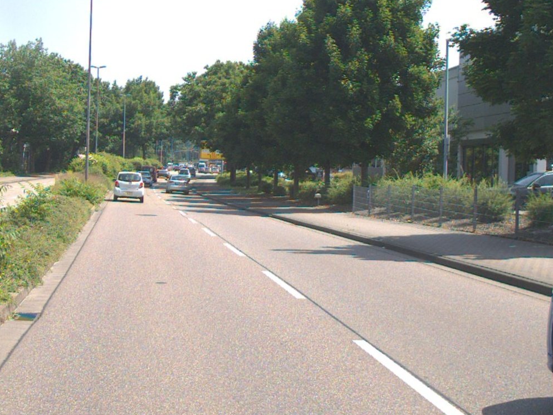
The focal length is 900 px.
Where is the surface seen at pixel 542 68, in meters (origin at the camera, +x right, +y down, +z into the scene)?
(5.53, -2.77, 19.40)

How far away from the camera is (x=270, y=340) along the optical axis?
8486 millimetres

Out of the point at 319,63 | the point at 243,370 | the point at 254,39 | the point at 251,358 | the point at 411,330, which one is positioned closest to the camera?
the point at 243,370

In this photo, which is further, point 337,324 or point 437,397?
point 337,324

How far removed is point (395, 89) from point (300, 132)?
4396 millimetres

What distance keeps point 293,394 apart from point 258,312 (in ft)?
12.6

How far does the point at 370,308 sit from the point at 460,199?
17700mm

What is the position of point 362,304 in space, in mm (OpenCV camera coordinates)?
(1028, 1117, 11089)

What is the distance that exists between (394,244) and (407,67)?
776 inches

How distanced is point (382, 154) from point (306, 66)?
5006 mm

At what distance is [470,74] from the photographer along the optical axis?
68.8ft

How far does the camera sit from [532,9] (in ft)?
64.7

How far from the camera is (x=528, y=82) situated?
1972 centimetres

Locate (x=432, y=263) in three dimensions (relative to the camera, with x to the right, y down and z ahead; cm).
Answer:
(284, 97, 1692)

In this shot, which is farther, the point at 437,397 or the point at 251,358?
the point at 251,358

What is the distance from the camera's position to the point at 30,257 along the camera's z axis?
12.1 m

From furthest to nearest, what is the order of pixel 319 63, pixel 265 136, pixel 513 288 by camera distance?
1. pixel 265 136
2. pixel 319 63
3. pixel 513 288

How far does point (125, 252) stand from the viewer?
1733 cm

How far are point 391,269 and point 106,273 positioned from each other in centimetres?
494

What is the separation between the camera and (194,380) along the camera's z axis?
6.84 meters

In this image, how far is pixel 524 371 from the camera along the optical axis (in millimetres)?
7517

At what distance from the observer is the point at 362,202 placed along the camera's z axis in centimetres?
3466

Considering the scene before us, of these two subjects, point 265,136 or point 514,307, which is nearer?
point 514,307
